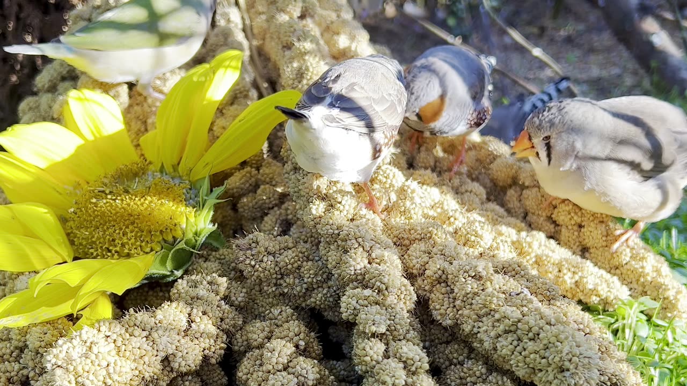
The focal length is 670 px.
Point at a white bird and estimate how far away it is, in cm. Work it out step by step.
Location: (348, 119)
Endpoints: (319, 173), (384, 56)
Apparent span = √((384 − 319)² + (173 − 56)²) = 134 px
True span ≈ 5.3 cm
Distance from the camera = focal length × true span / apparent span = 670 × 5.3 / 134 = 26.5 cm
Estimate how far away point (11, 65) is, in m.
0.338
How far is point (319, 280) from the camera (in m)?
0.236
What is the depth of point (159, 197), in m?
0.252
